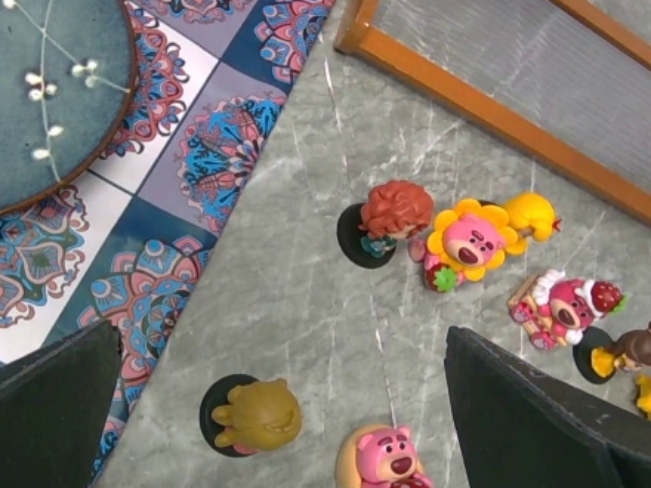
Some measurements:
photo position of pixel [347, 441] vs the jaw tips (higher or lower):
Lower.
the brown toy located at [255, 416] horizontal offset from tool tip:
Left by 1.9 cm.
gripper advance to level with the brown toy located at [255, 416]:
4.6 cm.
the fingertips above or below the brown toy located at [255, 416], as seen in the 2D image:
Above.
